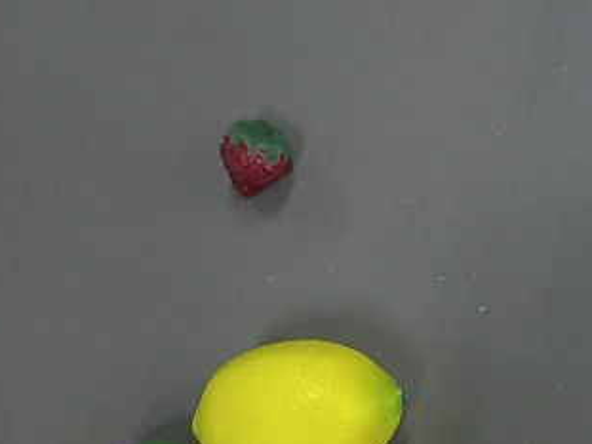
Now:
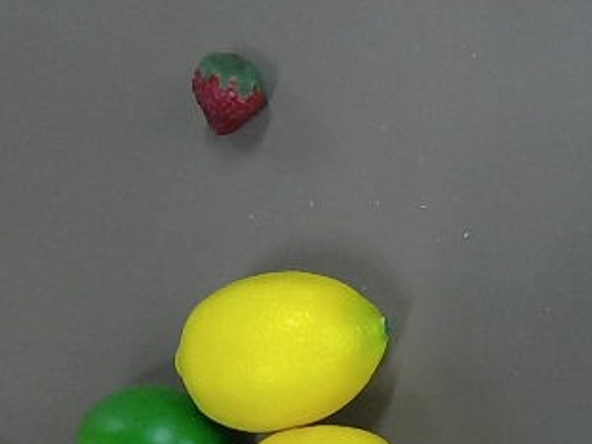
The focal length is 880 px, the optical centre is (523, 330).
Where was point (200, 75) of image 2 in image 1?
[229, 140]
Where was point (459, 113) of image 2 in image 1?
[481, 190]
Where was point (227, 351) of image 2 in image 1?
[247, 420]
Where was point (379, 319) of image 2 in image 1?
[396, 392]
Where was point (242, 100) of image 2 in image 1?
[269, 166]
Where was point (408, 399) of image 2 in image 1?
out of view
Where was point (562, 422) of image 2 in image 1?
out of view
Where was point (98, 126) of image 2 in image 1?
[122, 180]
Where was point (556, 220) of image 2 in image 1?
[571, 300]
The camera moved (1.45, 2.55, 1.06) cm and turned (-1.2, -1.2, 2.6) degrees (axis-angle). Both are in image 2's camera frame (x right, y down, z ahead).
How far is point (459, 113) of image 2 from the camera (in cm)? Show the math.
Match in image 1: (481, 190)
Lens distortion: small
Without the rotation = (481, 190) rotated by (1.2, 1.2, -2.6) degrees = (493, 173)
Disparity in y = 173 - 113 = 60 px
Pixels from centre = 173 - 330 = -157 px
Depth = (focal length * move down - pixels from centre * move ahead) / disparity = (880 * 2.55 - (-157) * 1.06) / 60 = (2244 - (-166.42)) / 60 = 2410.42 / 60 = 40.2 cm
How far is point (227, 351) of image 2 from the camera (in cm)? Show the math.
Match in image 1: (247, 420)
Lens distortion: small
Without the rotation = (247, 420) rotated by (1.2, 1.2, -2.6) degrees = (272, 413)
Disparity in y = 413 - 351 = 62 px
Pixels from centre = 413 - 330 = 83 px
Depth = (focal length * move down - pixels from centre * move ahead) / disparity = (880 * 2.55 - 83 * 1.06) / 62 = (2244 - 87.98) / 62 = 2156.02 / 62 = 34.8 cm
